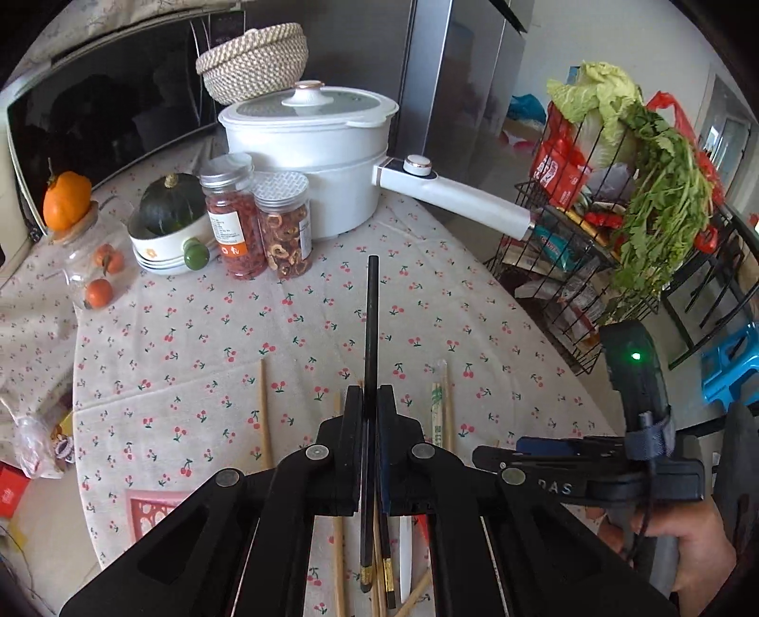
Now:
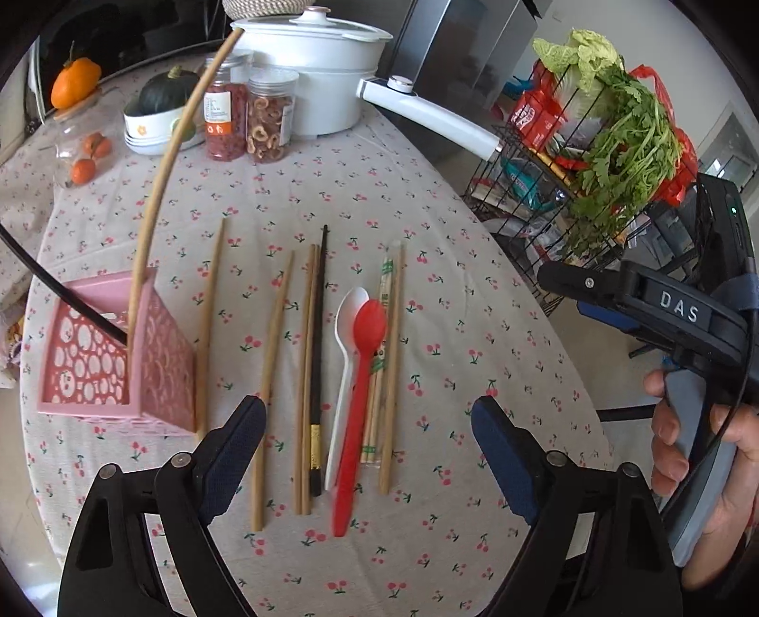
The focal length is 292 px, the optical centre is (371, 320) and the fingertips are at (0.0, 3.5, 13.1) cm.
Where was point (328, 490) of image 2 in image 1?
[402, 602]
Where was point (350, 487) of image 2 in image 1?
[420, 597]
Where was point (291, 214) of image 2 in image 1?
[331, 345]
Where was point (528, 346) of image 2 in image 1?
[574, 436]
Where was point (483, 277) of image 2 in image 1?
[528, 377]
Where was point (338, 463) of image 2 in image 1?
[408, 582]
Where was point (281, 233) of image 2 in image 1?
[324, 370]
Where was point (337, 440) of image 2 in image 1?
[406, 563]
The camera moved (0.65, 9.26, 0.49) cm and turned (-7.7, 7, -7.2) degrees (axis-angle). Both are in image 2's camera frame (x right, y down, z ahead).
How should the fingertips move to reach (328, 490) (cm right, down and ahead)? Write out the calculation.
Same point in image 1: (402, 602)
Lens distortion: too large to triangulate
Depth by eye: about 18.1 cm
Right of the camera: about -3.0 cm
Down from the camera: about 12.1 cm
From the fingertips = (right, down, depth) - fingertips = (-3.0, 12.1, 18.1) - (0.0, 3.5, 13.1) = (-3.0, 8.6, 5.0) cm
Between the fingers? no
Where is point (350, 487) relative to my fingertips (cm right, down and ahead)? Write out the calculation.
Same point in image 1: (420, 597)
Lens distortion: too large to triangulate
Depth by eye: about 18.4 cm
Right of the camera: about -1.5 cm
Down from the camera: about 11.9 cm
From the fingertips = (right, down, depth) - fingertips = (-1.5, 11.9, 18.4) - (0.0, 3.5, 13.1) = (-1.5, 8.4, 5.3) cm
Between the fingers? no
